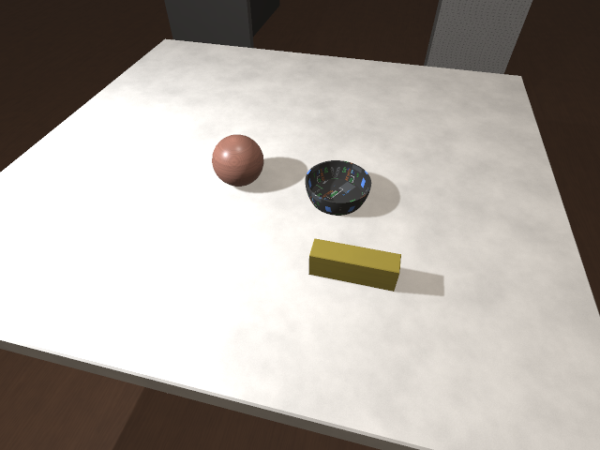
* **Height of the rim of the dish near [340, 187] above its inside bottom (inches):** 1.0
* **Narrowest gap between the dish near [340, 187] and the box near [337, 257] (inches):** 2.5
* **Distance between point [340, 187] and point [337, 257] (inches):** 5.7
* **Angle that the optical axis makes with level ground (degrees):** 46
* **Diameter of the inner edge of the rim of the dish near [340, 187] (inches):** 3.1
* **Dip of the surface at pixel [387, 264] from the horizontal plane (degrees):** 1
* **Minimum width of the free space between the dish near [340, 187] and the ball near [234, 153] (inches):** 2.3
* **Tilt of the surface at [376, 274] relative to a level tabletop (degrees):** 90
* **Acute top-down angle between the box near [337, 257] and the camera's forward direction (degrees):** 76
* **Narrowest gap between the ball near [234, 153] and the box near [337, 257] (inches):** 5.2
